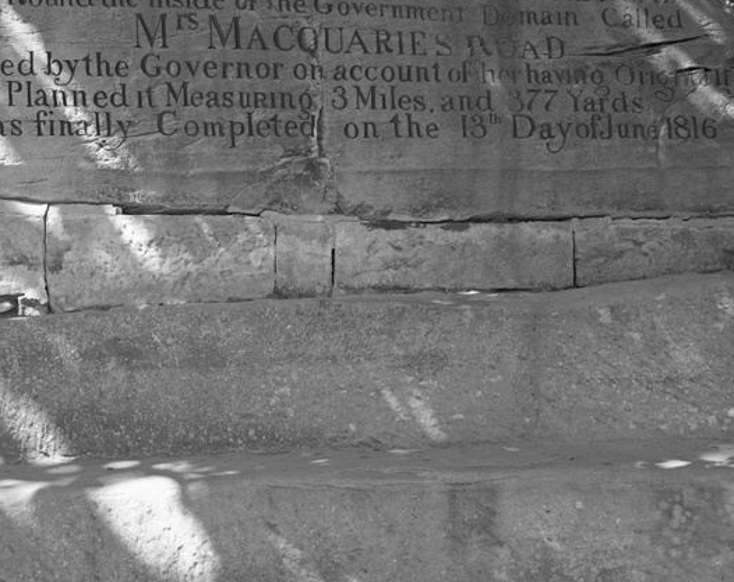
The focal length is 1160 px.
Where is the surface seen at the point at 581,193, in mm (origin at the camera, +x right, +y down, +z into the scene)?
(834, -384, 4574)

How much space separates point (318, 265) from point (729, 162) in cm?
172

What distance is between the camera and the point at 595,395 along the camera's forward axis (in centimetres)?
403

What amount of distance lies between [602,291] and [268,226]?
4.04 ft

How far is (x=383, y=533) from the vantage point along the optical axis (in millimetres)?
3440

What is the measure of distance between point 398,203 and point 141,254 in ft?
3.25

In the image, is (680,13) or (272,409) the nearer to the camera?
(272,409)

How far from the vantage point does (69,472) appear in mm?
3619

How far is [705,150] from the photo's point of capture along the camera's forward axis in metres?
4.69

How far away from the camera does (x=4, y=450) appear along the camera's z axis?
3.84 metres

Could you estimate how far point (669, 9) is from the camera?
15.8ft

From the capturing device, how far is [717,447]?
386 cm

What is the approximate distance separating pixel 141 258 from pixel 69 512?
1082 millimetres

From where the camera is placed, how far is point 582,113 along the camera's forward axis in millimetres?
4636

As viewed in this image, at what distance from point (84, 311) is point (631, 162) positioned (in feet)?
7.23

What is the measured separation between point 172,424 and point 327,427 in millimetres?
522

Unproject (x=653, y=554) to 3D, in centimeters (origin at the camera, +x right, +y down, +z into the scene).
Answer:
(82, 75, 344)

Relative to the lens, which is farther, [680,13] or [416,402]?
[680,13]

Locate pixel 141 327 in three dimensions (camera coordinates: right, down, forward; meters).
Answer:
(-0.77, 0.12, 3.92)

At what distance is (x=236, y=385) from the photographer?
3.94 metres

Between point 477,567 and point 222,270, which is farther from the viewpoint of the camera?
point 222,270
